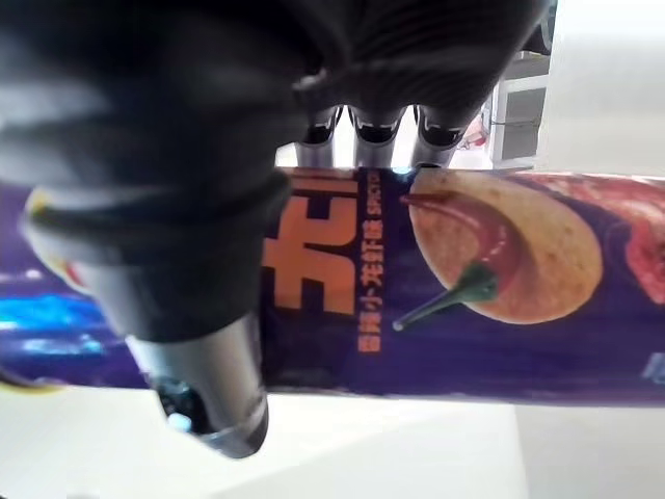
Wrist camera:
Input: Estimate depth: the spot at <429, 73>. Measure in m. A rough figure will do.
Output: 0.06 m.
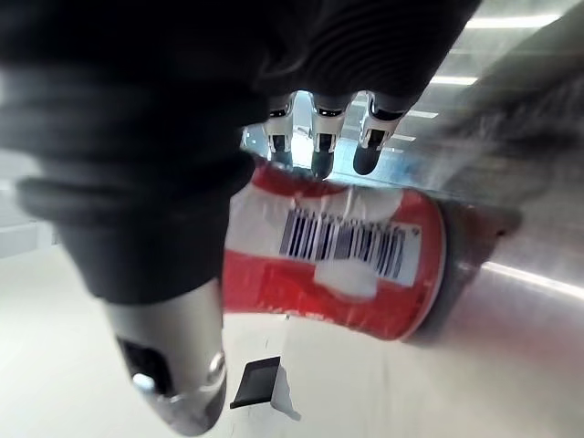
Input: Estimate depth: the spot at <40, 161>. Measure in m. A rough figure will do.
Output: 0.05 m.
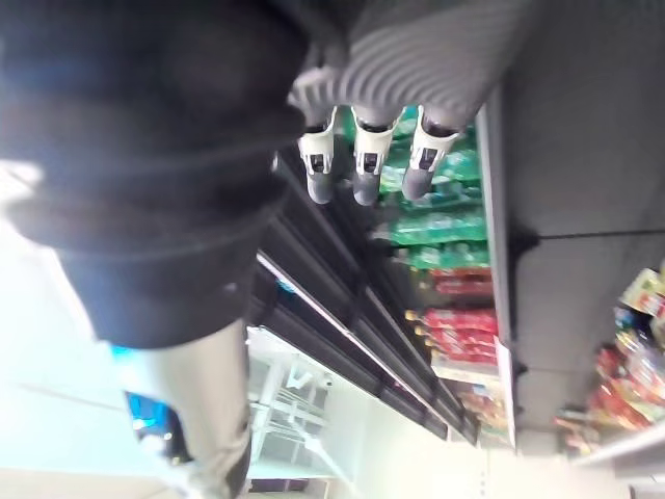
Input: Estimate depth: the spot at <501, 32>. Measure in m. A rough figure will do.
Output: 0.11 m.
